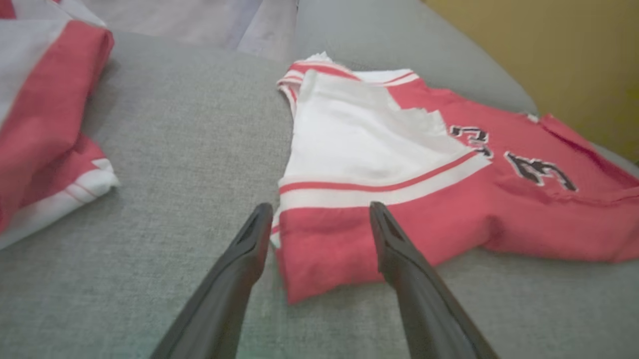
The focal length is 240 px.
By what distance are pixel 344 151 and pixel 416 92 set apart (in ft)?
0.601

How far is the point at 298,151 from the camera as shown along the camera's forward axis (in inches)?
5.99

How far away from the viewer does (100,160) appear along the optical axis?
12.0cm

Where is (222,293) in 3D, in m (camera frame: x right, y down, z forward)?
(-0.025, 0.027, 0.064)

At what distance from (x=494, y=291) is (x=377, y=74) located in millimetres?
271

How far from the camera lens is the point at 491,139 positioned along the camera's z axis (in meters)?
0.245

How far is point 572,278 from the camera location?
0.502 ft

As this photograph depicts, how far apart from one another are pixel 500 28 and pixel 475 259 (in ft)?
3.155

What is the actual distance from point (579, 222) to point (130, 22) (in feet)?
4.975

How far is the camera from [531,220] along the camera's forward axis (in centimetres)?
14.5

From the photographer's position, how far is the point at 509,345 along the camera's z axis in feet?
0.382

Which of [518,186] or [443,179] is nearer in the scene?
[443,179]

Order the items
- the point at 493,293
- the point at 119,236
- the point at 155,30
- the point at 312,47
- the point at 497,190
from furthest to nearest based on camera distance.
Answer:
the point at 155,30 > the point at 312,47 > the point at 497,190 > the point at 493,293 > the point at 119,236

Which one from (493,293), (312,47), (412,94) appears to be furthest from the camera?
(312,47)

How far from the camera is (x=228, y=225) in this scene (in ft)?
0.392

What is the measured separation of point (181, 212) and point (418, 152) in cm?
14.8

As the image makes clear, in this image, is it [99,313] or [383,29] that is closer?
[99,313]

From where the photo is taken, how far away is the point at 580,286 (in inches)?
5.93

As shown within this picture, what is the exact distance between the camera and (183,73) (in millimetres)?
202

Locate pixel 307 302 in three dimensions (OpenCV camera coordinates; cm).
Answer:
(-0.5, 5.0, 10.7)

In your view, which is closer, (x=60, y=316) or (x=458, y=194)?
(x=60, y=316)

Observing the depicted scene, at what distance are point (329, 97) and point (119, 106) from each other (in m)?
0.143

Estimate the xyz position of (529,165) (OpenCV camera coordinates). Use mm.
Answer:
(200, -24, 227)
